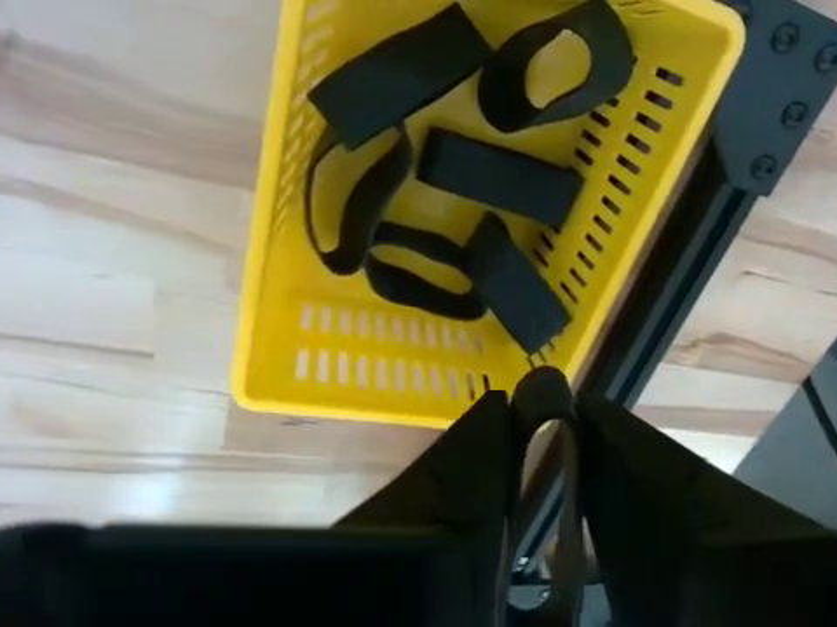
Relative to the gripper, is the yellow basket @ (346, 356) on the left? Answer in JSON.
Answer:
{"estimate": true}
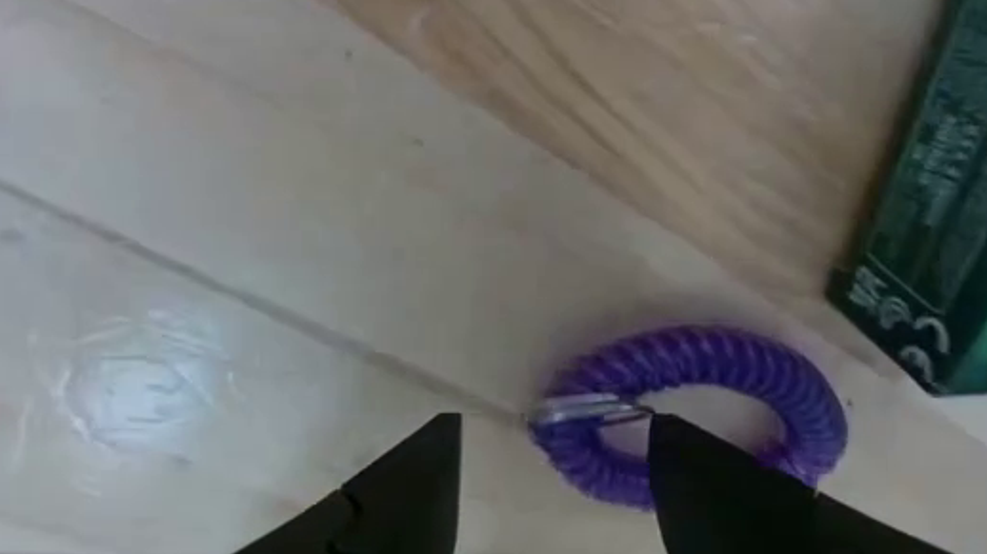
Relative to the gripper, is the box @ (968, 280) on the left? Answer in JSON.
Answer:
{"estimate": false}
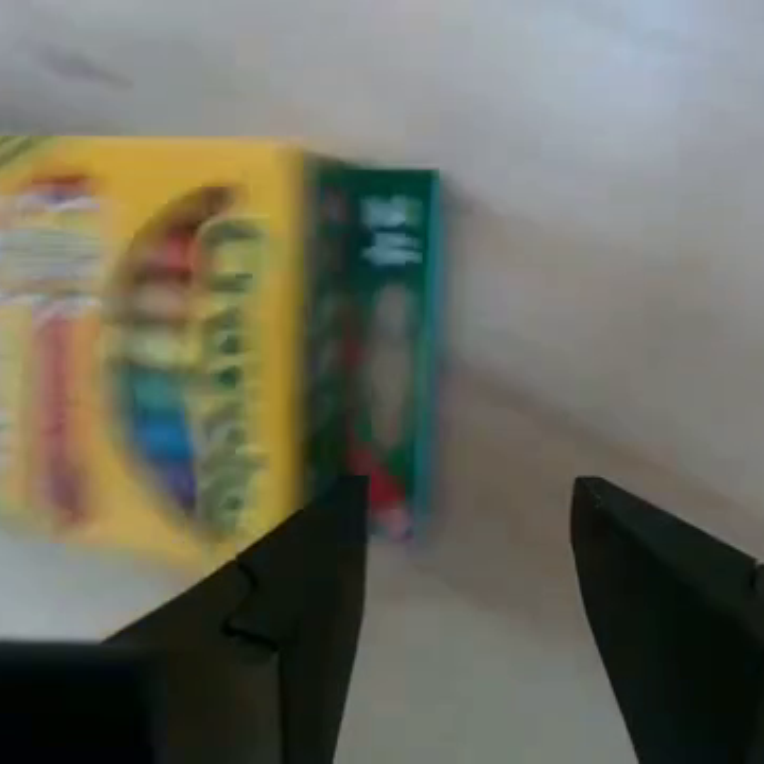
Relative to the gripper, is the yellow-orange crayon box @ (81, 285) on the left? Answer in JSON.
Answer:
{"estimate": true}
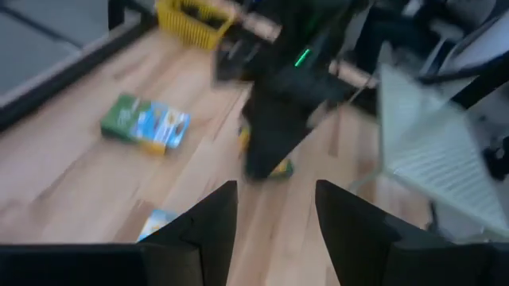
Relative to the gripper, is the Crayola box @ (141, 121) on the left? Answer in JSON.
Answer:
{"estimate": true}
